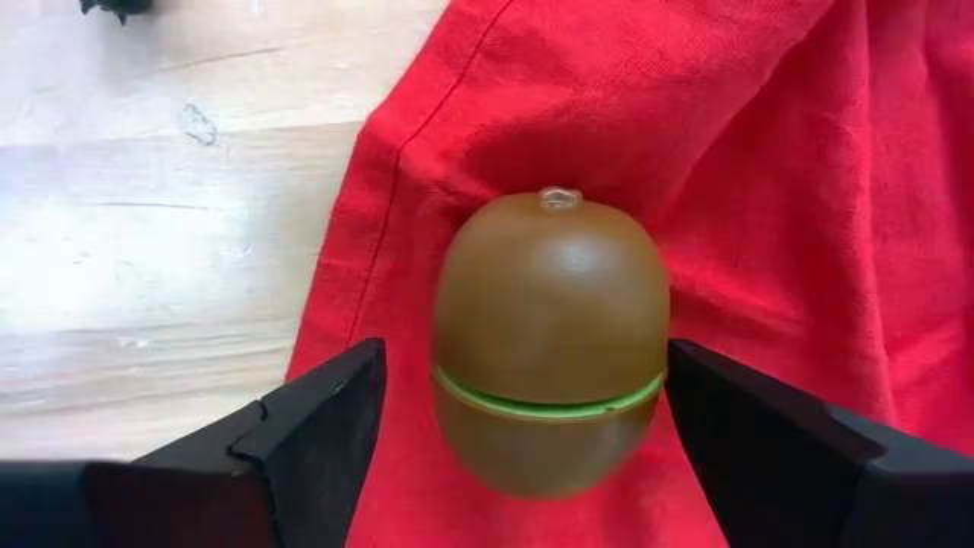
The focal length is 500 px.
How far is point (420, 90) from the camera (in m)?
0.114
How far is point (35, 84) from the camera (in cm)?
11.3
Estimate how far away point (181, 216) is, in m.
0.123
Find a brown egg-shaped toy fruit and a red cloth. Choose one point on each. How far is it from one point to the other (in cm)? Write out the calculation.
Brown egg-shaped toy fruit: at (553, 294), depth ≈ 8.8 cm
Red cloth: at (758, 121), depth ≈ 11.3 cm
Gap in the image plane ≈ 6.4 cm
Depth gap = 11.3 - 8.8 = 2.5 cm
Distance = √(gap in the image plane² + depth gap²) = √(6.4² + 2.5²) = 6.9 cm
